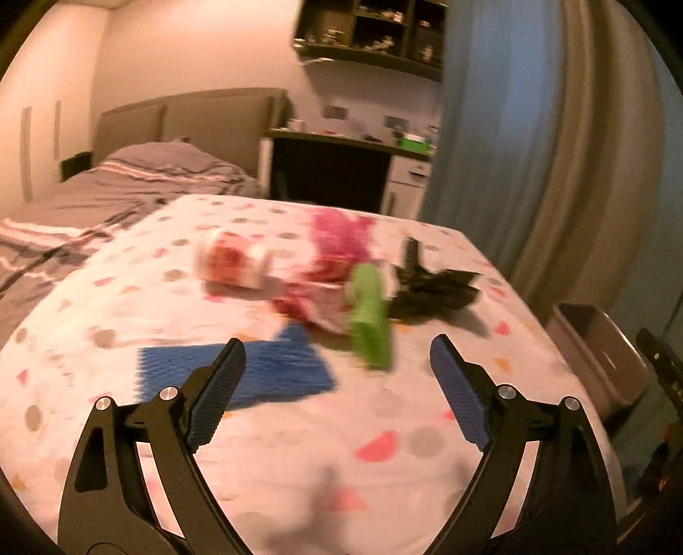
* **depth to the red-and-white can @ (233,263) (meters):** 0.282
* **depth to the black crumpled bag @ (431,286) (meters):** 0.305
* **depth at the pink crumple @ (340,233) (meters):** 0.362
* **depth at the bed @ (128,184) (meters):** 1.078
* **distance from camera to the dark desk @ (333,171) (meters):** 1.537
